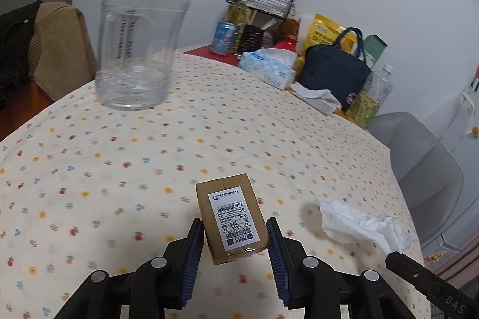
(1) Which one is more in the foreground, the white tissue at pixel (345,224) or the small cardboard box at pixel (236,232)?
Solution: Pretty sure it's the small cardboard box.
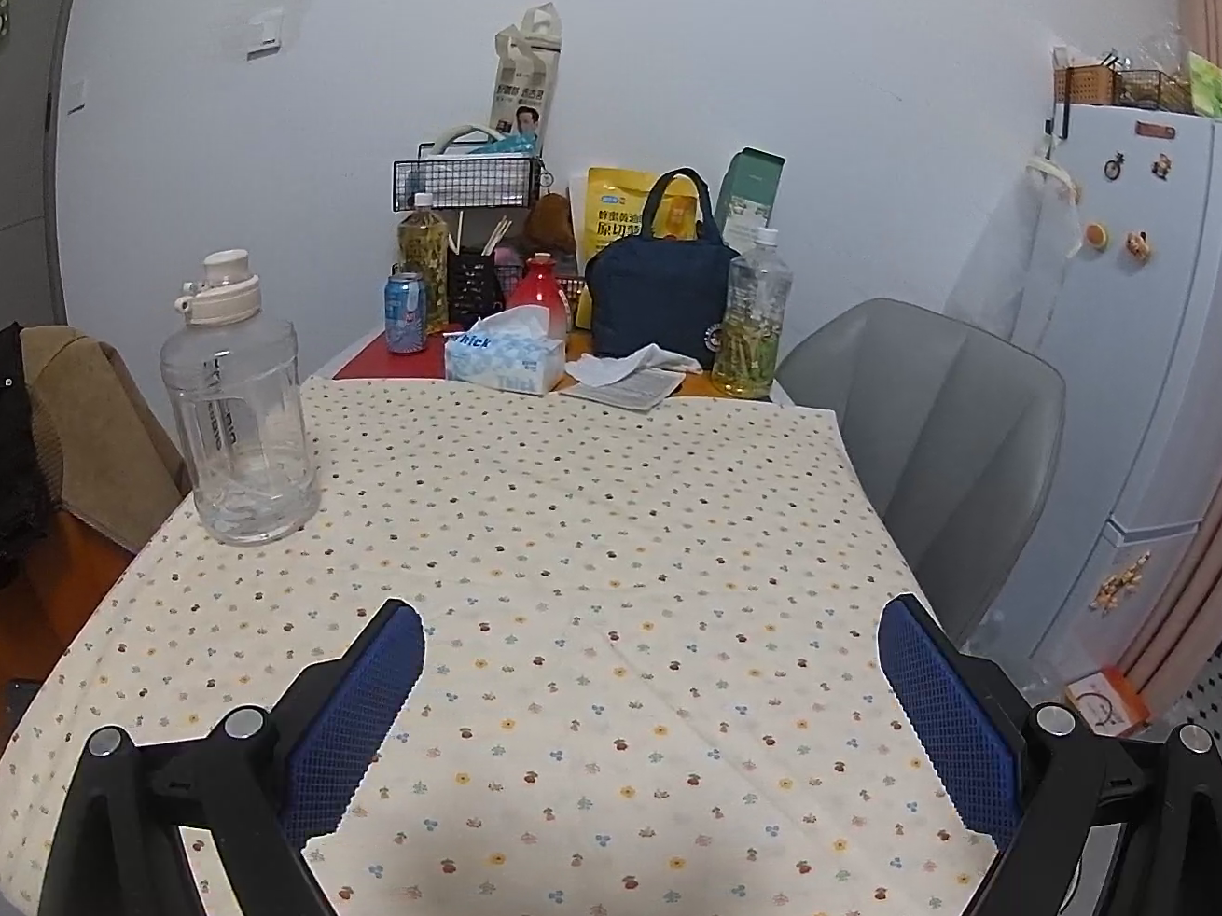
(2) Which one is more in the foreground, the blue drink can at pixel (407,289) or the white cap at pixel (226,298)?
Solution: Pretty sure it's the white cap.
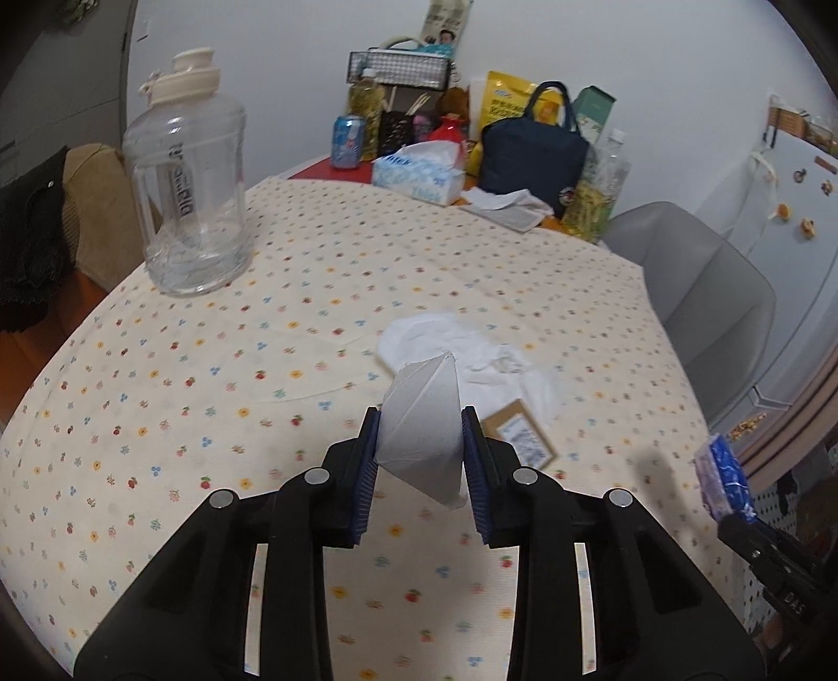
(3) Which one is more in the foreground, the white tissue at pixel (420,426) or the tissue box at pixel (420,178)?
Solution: Pretty sure it's the white tissue.
